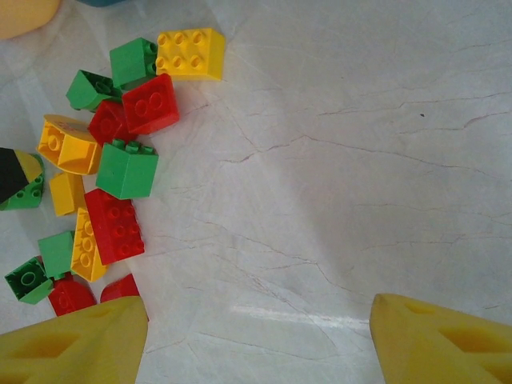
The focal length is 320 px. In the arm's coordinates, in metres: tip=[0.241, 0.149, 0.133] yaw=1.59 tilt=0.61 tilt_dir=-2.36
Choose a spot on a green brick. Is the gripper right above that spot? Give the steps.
Green brick: at (126, 170)
Going straight down, the gripper lands at: (339, 241)
Gap right in the picture ~ -0.156 m
Gap up in the picture ~ 0.051 m
Picture right, in the arm's axes = (cos(yaw), sin(yaw)) = (cos(1.59), sin(1.59)) = (-0.019, 1.000)
Picture up, in the arm's axes = (-sin(yaw), cos(yaw)) = (-1.000, -0.019)
Move = gap right * picture right + gap up * picture up = -0.156 * (-0.019, 1.000) + 0.051 * (-1.000, -0.019) = (-0.048, -0.157) m
Target = tip + move = (0.241, 0.149) + (-0.048, -0.157) = (0.193, -0.008) m
Distance to move = sqrt((-0.048)**2 + (-0.157)**2) = 0.164 m
Lined up (within 0.02 m)? 0.164 >= 0.02, so no
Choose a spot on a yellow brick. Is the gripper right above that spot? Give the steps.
Yellow brick: at (190, 54)
Going straight down, the gripper lands at: (339, 241)
Gap right in the picture ~ -0.099 m
Gap up in the picture ~ 0.131 m
Picture right, in the arm's axes = (cos(yaw), sin(yaw)) = (cos(1.59), sin(1.59)) = (-0.019, 1.000)
Picture up, in the arm's axes = (-sin(yaw), cos(yaw)) = (-1.000, -0.019)
Move = gap right * picture right + gap up * picture up = -0.099 * (-0.019, 1.000) + 0.131 * (-1.000, -0.019) = (-0.129, -0.101) m
Target = tip + move = (0.241, 0.149) + (-0.129, -0.101) = (0.112, 0.048) m
Distance to move = sqrt((-0.129)**2 + (-0.101)**2) = 0.164 m
Lined up (within 0.02 m)? 0.164 >= 0.02, so no
